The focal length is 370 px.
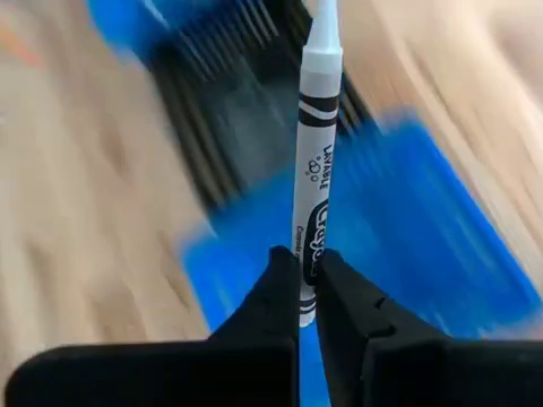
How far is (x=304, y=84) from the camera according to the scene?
77 mm

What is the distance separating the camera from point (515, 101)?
0.758 feet

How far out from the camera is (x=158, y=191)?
0.30 metres

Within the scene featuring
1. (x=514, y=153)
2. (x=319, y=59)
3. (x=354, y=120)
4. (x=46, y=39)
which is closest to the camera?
(x=319, y=59)

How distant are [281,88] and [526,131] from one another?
6.67 inches

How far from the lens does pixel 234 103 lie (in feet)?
0.96

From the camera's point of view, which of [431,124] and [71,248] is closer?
[431,124]

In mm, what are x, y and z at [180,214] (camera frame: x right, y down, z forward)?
(-72, 8, 292)

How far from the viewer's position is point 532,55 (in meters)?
0.23

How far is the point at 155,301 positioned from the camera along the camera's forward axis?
285 millimetres

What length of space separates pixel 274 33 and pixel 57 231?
0.25 metres

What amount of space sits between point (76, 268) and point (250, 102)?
203 millimetres

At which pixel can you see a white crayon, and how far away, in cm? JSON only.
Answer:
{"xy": [313, 148], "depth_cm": 8.3}

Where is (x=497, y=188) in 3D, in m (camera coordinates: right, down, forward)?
(0.141, -0.010, 0.225)

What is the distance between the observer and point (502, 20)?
9.54 inches

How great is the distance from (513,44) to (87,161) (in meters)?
0.35

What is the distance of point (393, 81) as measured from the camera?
0.849 ft

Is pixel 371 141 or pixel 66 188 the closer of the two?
pixel 371 141
